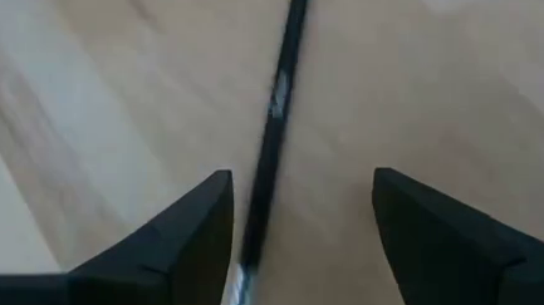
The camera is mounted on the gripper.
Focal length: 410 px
[request] would 20 mm of forward travel leave the gripper short of the thin dark makeup stick at (264, 182)
[reply] No
[request] distance left right from fingers to the thin dark makeup stick at (264, 182) (mm)? Leave out the unit. Count right as positive.
[reply] -9
